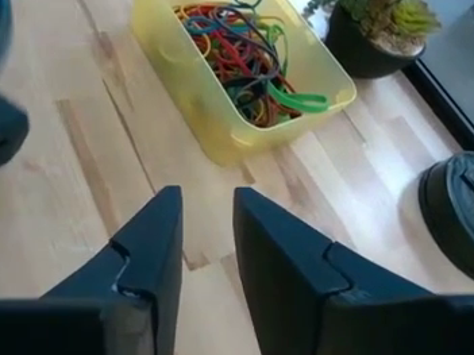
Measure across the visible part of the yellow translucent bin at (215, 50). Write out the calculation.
Real span ≈ 13.7 cm
Edges: (163, 82), (291, 5)
Span in the image = sqrt((291 - 163)^2 + (82 - 5)^2) = 149 px
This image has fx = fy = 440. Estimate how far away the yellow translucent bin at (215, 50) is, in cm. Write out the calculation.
Depth = focal length * real span / span in the image = 440 * 13.7 / 149 = 40.5 cm
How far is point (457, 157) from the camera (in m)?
0.42
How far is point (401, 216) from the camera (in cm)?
39.3
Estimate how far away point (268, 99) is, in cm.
35.8
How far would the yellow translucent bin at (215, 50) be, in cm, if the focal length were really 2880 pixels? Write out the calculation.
Depth = focal length * real span / span in the image = 2880 * 13.7 / 149 = 264.8 cm
